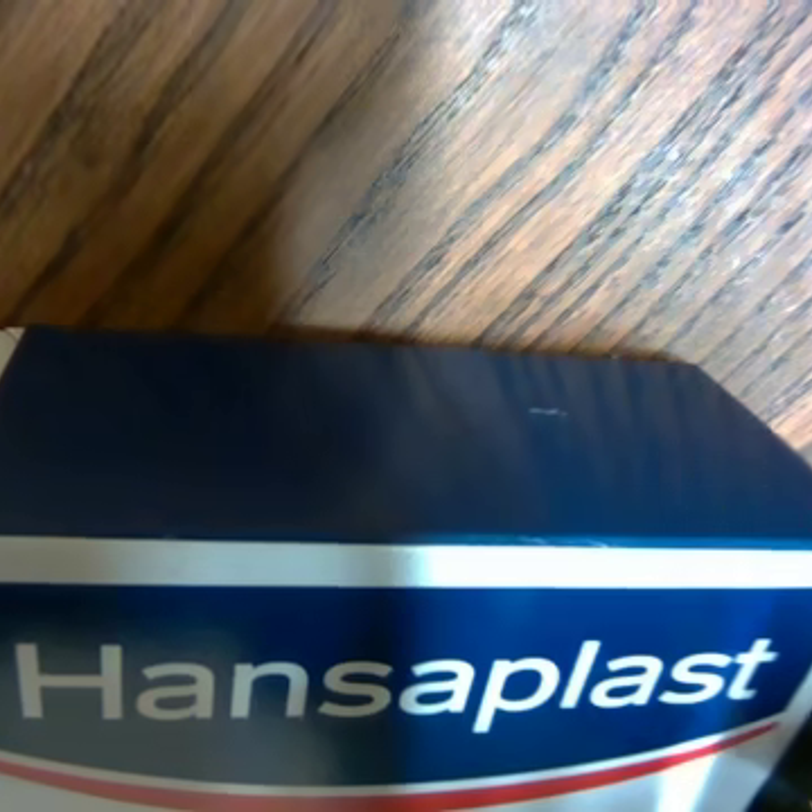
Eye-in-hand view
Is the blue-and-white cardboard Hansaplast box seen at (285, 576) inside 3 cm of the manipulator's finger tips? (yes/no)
no
